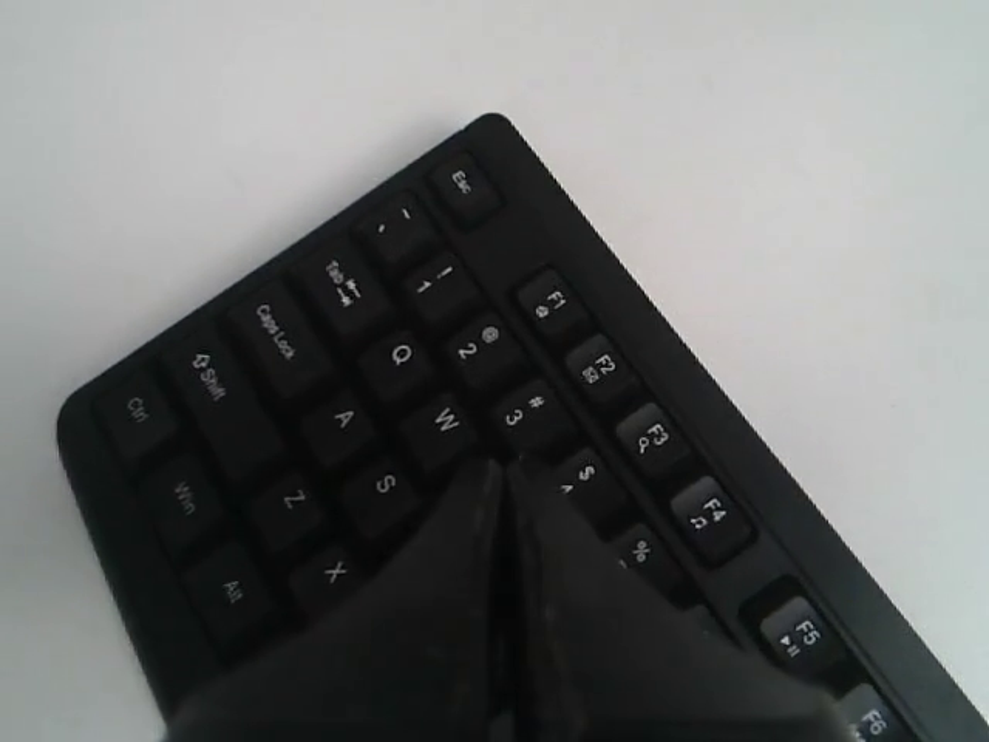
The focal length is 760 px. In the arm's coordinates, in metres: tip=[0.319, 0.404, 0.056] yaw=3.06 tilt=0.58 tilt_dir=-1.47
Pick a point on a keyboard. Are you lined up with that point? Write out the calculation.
Keyboard: pixel (266, 449)
Where the gripper would land: (526, 537)
Offset right in the image ≈ -0.059 m
Offset up in the image ≈ 0.019 m
Image right, in the arm's axes = (cos(yaw), sin(yaw)) = (cos(3.06), sin(3.06)) = (-0.997, 0.082)
Image up, in the arm's axes = (-sin(yaw), cos(yaw)) = (-0.082, -0.997)
Move = offset right · image right + offset up · image up = -0.059 · (-0.997, 0.082) + 0.019 · (-0.082, -0.997) = (0.057, -0.024) m
Goal = tip + move = (0.319, 0.404) + (0.057, -0.024) = (0.376, 0.380) m
Distance to move = √(0.057² + (-0.024)²) = 0.062 m
Lined up (within 0.02 m)? 0.062 ≥ 0.02, so no
